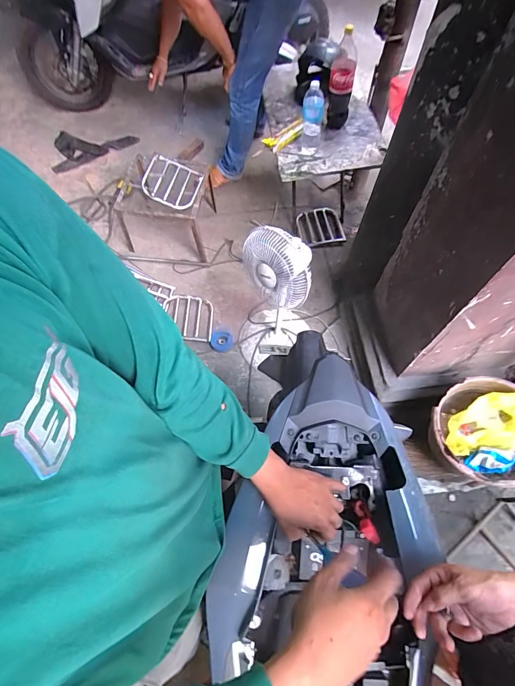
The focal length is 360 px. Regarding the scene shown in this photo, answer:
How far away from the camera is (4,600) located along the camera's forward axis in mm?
184

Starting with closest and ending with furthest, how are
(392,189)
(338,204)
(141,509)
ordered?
(141,509) < (392,189) < (338,204)

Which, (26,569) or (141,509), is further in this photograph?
(141,509)

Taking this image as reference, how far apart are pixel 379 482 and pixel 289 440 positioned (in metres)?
0.167

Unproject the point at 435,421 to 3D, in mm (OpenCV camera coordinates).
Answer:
(597, 270, 1182)

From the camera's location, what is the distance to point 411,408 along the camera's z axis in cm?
139.1

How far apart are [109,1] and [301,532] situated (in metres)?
2.612

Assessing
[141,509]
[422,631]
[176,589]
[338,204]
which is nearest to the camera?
[141,509]

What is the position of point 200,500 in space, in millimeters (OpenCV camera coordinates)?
(-77, 216, 468)

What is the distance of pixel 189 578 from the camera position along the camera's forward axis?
1.284 feet

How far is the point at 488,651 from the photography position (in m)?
0.491

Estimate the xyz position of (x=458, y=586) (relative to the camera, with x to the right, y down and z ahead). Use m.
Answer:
(0.257, 0.312, 0.437)

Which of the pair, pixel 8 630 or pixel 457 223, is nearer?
pixel 8 630

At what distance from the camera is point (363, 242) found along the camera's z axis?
1568mm

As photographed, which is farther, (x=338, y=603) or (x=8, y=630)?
(x=338, y=603)

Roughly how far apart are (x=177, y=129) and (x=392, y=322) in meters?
1.869

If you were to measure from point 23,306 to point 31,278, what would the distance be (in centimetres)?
2.1

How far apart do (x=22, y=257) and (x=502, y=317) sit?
1141 millimetres

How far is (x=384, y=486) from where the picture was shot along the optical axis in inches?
22.61

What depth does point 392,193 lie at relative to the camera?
1.319 metres

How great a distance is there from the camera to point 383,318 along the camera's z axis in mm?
1436

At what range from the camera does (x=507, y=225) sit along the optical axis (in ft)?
2.619

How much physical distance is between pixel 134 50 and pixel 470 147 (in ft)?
6.507
